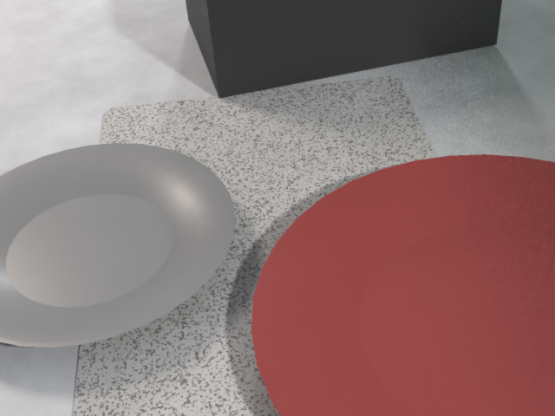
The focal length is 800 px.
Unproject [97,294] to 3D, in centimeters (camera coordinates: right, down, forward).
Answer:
(-9.2, 4.4, 40.6)

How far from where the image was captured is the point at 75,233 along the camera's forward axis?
0.443 m

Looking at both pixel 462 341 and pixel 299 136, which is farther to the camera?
pixel 299 136

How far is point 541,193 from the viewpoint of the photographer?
1.419 ft

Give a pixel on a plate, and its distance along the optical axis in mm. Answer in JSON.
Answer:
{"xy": [106, 241], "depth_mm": 437}

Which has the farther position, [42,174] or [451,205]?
[42,174]

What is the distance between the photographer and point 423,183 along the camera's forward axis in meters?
0.443

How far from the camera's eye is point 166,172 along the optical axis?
468mm

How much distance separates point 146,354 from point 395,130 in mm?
223

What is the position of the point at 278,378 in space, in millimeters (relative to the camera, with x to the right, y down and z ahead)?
(1, 74, 344)

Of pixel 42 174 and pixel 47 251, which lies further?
pixel 42 174

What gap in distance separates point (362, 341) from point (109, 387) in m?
0.119

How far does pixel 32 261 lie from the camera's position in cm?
42.8

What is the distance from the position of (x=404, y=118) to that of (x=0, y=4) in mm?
385

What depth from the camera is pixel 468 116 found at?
20.28 inches

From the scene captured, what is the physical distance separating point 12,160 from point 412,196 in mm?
256

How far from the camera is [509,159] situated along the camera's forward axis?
0.450 metres

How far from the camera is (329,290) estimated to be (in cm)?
39.0
